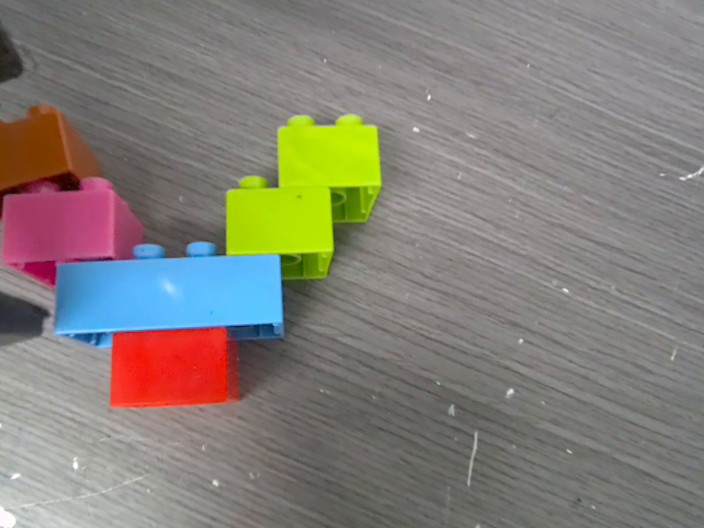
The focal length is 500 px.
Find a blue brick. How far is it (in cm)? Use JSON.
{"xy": [199, 290], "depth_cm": 14.1}
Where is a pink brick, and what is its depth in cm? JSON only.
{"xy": [80, 225], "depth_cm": 14.4}
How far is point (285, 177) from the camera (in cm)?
15.0
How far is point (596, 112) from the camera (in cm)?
19.3
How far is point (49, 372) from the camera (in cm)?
16.5
